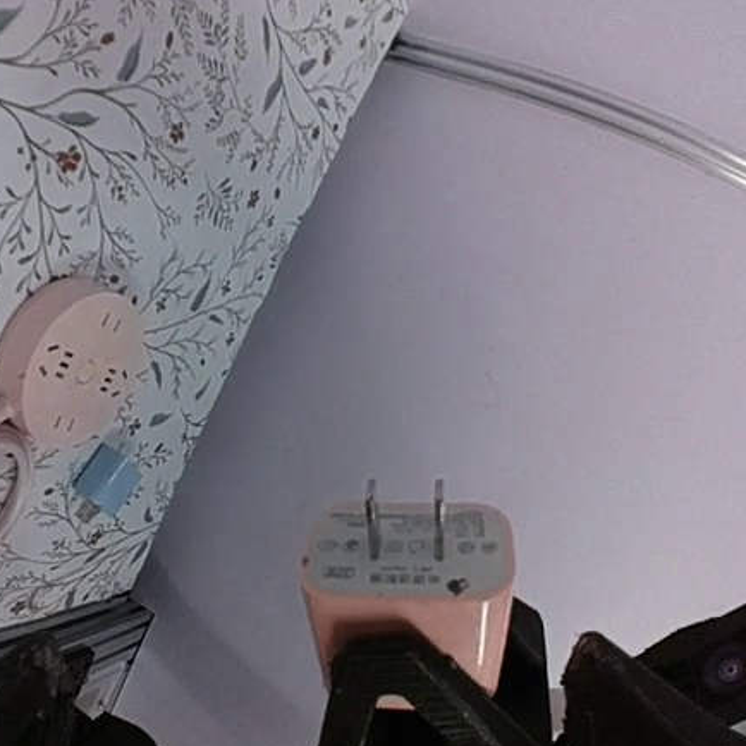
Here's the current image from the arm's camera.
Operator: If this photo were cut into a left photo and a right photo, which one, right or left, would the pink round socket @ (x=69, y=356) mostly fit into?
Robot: Left
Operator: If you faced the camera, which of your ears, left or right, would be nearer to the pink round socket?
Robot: Right
